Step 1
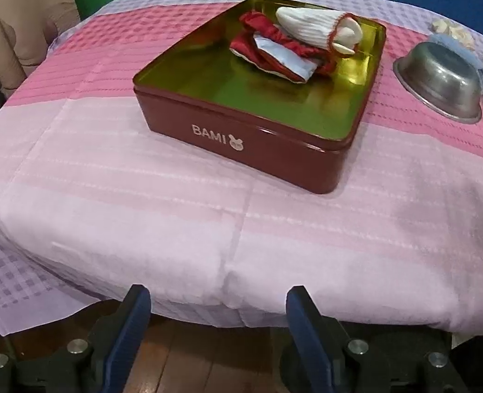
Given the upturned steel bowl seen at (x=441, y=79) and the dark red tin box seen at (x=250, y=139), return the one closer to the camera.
dark red tin box
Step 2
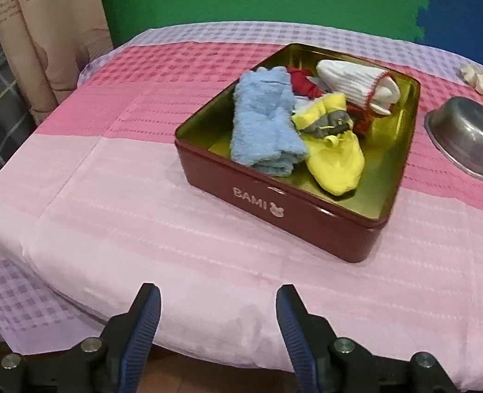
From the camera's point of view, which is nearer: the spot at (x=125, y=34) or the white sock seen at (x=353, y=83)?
white sock seen at (x=353, y=83)
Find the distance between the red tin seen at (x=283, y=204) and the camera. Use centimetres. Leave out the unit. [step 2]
19.8
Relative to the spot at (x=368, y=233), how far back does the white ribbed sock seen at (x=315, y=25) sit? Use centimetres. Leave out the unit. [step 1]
7.1
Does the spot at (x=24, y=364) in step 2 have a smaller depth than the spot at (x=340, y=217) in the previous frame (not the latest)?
yes
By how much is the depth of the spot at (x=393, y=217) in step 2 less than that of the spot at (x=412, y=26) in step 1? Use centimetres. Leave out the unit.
16.3
